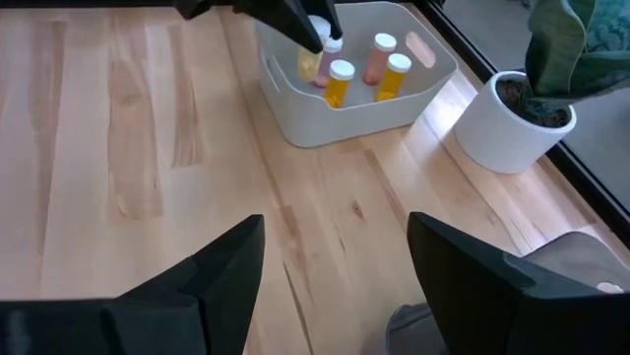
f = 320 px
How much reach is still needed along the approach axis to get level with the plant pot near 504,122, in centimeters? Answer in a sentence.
The forward distance from the fingertips along the tool axis to the plant pot near 504,122 is 23.1 centimeters.
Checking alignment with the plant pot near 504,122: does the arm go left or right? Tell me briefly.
The plant pot near 504,122 lies to the gripper's right.
